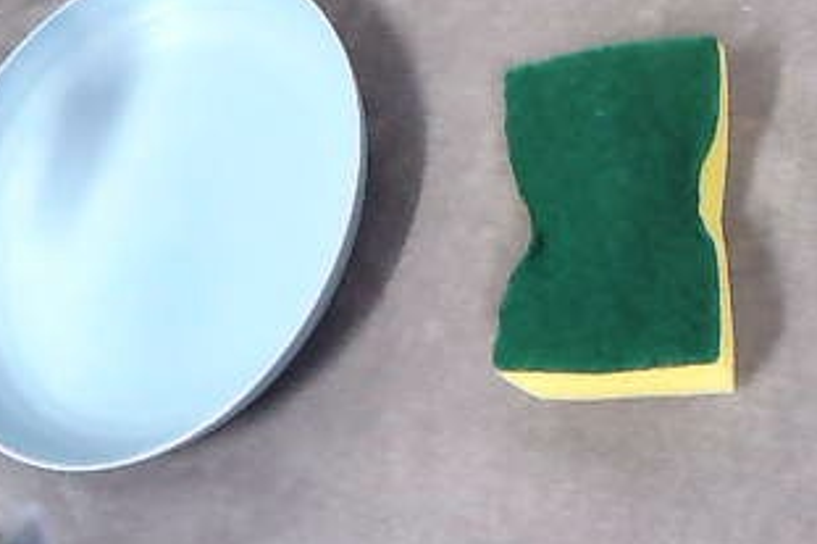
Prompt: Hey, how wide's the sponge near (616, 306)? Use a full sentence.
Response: The sponge near (616, 306) has a width of 5.6 centimetres.

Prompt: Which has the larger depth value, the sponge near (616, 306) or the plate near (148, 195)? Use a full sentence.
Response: Out of the sponge near (616, 306) and the plate near (148, 195), the one further from the camera is the plate.

